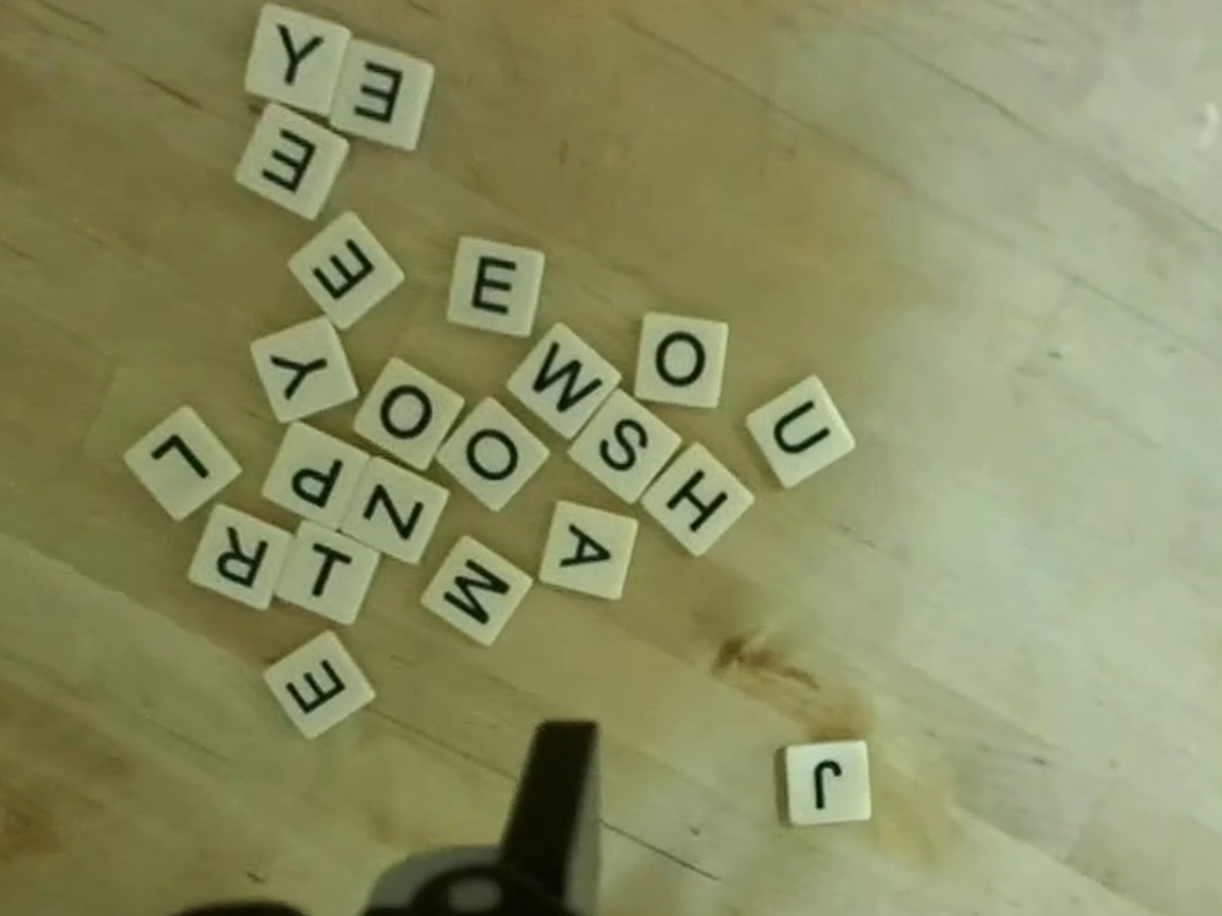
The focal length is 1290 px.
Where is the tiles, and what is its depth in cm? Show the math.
Position in the image: (494, 454)
Edge pixels: (459, 424), (523, 484)
Apparent size = sqrt((523 - 459)^2 + (484 - 424)^2) = 88 px
Actual size ≈ 1.9 cm
Depth = focal length * actual size / apparent size = 1290 * 1.9 / 88 = 27.9 cm
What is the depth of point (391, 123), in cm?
27.7
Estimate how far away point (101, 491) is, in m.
0.29
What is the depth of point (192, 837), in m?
0.30
